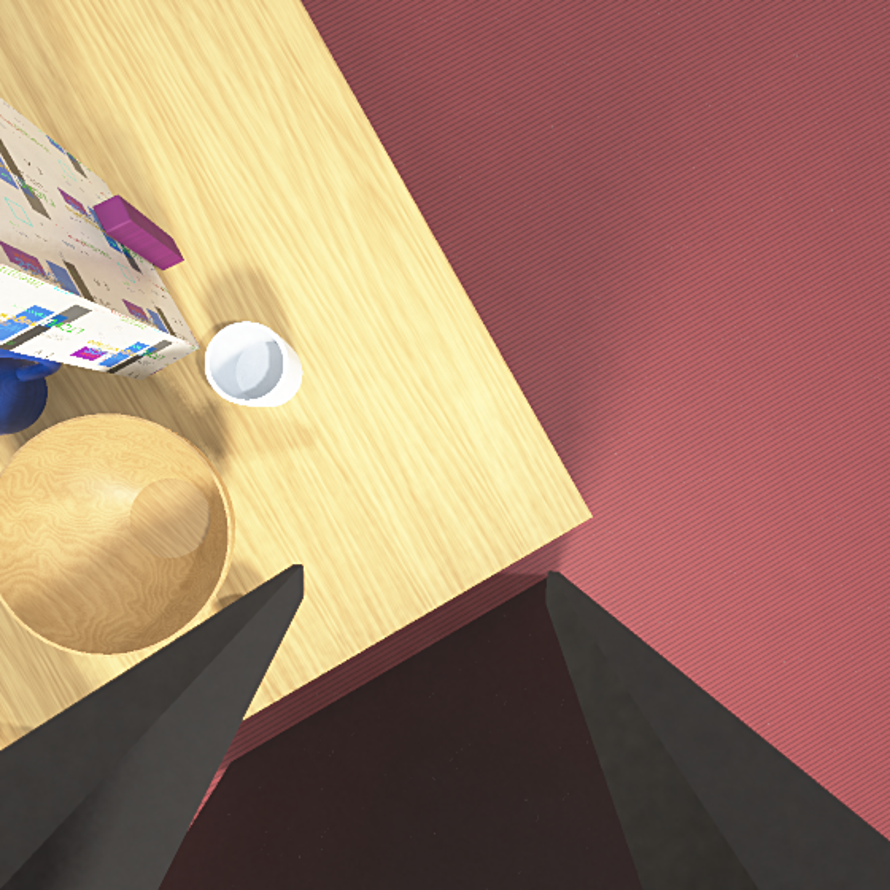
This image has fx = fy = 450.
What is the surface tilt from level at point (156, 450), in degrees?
52°
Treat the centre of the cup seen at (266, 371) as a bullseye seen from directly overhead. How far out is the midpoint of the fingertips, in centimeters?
15 cm
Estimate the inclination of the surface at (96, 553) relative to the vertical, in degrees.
41°
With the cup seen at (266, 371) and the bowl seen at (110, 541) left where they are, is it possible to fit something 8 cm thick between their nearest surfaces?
no
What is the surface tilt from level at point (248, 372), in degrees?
0°
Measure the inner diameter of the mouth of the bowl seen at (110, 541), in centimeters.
14 cm
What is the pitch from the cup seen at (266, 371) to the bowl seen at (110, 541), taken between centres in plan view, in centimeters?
13 cm
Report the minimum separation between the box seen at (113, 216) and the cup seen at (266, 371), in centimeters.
7 cm
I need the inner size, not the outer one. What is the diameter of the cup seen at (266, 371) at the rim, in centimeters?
5 cm
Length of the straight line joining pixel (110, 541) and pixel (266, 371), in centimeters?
16 cm
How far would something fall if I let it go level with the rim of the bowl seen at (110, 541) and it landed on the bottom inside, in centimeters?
6 cm
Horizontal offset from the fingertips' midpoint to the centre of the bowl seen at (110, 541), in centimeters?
19 cm
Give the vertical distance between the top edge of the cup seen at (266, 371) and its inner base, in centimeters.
4 cm
